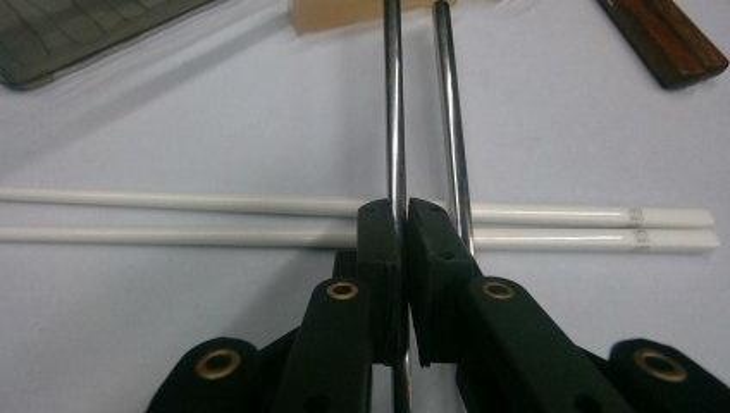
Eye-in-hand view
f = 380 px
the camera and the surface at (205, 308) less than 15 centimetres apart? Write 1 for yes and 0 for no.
1
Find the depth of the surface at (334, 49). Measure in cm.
The surface at (334, 49) appears at a camera distance of 16.9 centimetres.
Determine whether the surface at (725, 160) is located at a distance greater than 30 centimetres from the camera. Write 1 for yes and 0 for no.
0
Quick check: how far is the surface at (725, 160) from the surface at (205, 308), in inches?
From the surface at (725, 160) to the surface at (205, 308) it is 8.7 inches.
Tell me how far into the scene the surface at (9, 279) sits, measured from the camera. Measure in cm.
The z-distance from the camera to the surface at (9, 279) is 11.0 centimetres.
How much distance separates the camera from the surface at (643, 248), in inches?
The camera sees the surface at (643, 248) at a depth of 5.4 inches.
